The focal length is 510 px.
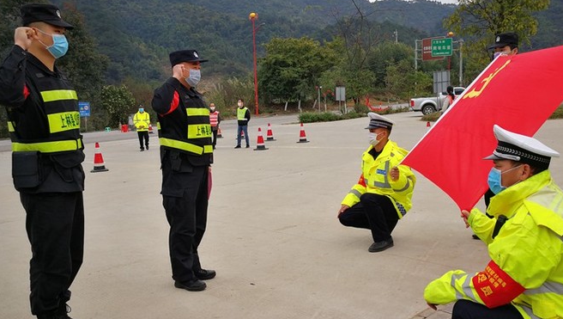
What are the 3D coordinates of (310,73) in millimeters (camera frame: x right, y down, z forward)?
(2606, -7770, 46362)

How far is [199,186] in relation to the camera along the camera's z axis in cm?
440

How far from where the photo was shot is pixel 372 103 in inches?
2130

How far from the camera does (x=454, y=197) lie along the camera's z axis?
2.94 metres

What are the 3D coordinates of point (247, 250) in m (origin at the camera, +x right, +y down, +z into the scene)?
(-0.35, 0.95, 5.38)

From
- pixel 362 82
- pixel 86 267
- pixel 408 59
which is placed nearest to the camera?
pixel 86 267

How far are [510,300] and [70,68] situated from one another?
1645 inches

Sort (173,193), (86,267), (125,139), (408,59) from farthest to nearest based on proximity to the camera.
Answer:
(408,59)
(125,139)
(86,267)
(173,193)

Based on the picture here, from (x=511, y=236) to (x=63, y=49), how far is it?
302 cm

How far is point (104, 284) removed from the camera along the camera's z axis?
4.58 meters

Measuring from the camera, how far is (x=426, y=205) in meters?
7.05

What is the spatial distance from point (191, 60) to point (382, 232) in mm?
2497

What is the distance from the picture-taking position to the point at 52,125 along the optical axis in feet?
11.0

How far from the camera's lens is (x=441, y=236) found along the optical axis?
5.59 m

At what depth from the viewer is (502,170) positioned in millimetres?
2465

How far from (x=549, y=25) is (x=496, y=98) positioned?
3430 inches

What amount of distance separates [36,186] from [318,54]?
44.4 meters

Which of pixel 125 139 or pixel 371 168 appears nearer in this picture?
pixel 371 168

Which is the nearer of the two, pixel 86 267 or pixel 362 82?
pixel 86 267

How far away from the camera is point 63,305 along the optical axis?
3.62m

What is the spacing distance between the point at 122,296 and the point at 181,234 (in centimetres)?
72

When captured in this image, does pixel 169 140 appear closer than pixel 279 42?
Yes

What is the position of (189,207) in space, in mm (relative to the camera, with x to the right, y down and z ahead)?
(-762, 397, 4256)
